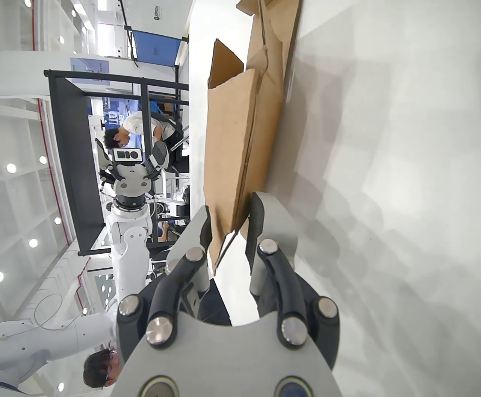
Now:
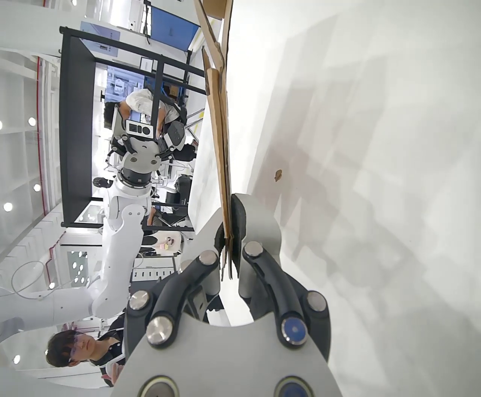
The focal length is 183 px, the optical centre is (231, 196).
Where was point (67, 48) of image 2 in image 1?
[54, 89]
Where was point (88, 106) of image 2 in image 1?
[85, 138]
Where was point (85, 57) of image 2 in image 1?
[74, 94]
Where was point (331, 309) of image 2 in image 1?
hidden
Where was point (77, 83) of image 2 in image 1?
[71, 119]
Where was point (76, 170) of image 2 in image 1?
[84, 200]
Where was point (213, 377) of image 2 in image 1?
on the gripper
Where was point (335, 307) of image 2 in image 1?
hidden
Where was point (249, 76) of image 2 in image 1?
hidden
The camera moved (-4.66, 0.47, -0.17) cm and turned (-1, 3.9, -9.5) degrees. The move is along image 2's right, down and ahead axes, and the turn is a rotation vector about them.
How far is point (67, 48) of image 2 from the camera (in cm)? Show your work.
Match in image 1: (54, 89)
Lens distortion: too large to triangulate
Depth by eye ≈ 61.0 cm
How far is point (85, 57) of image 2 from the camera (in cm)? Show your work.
Match in image 1: (74, 94)
Lens distortion: too large to triangulate
Depth by eye ≈ 74.9 cm
